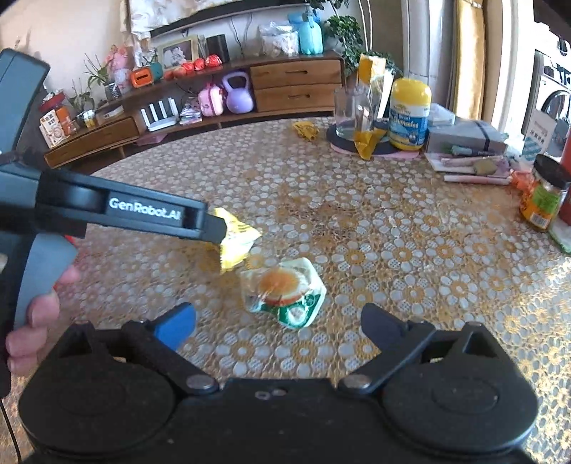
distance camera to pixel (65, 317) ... 9.3 inches
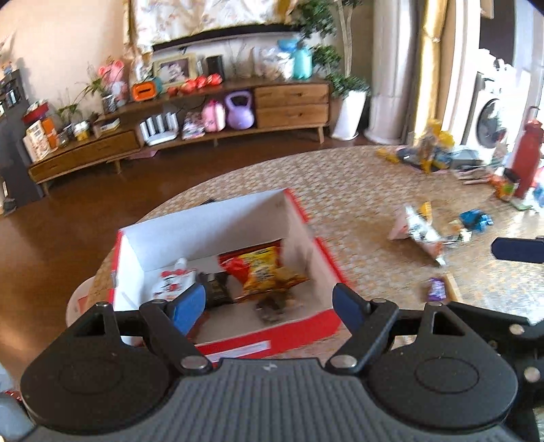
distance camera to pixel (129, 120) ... 60.4 inches
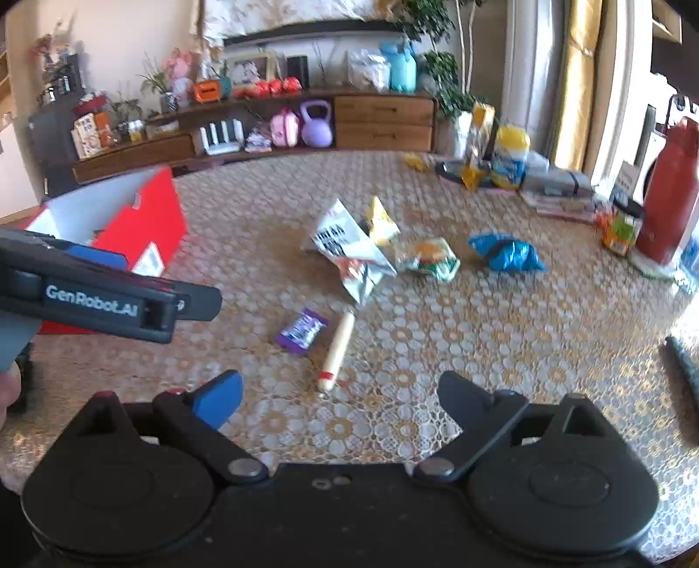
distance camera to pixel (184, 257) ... 15.5 inches
